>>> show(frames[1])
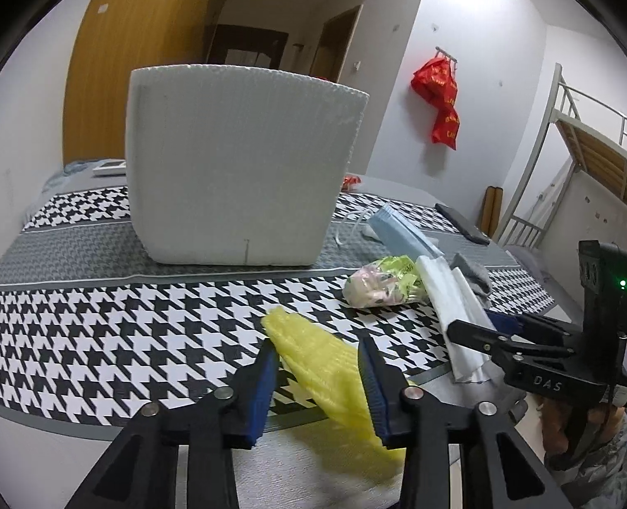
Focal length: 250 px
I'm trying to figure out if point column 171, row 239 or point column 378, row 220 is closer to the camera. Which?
Point column 171, row 239
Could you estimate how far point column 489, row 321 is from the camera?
18.5 centimetres
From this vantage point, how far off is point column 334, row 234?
31.4 centimetres
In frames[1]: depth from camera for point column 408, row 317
21.4 centimetres
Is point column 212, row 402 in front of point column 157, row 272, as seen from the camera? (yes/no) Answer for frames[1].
Yes
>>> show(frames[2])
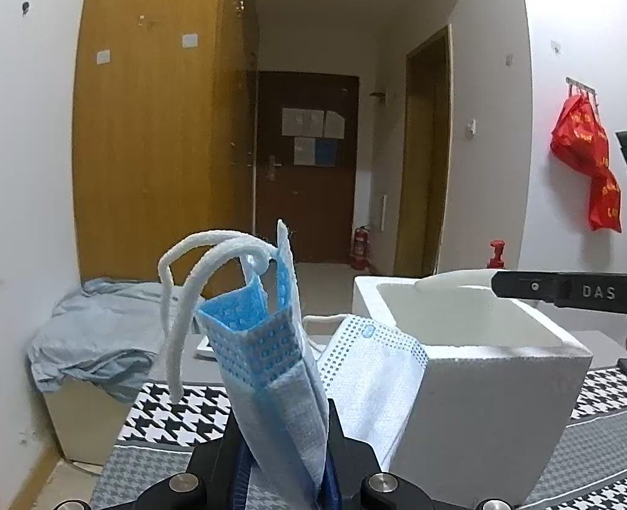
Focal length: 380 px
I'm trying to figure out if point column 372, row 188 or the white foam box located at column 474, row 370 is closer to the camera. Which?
The white foam box located at column 474, row 370
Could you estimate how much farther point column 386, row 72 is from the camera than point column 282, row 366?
325.5 centimetres
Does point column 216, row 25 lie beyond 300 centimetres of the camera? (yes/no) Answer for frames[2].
No
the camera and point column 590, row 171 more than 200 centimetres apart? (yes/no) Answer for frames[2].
No
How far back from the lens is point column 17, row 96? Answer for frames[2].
86.0 centimetres
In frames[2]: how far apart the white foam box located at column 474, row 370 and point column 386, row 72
366.9 centimetres
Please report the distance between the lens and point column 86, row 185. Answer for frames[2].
132.0 centimetres
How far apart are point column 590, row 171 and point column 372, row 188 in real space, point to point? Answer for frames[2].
265.0 centimetres
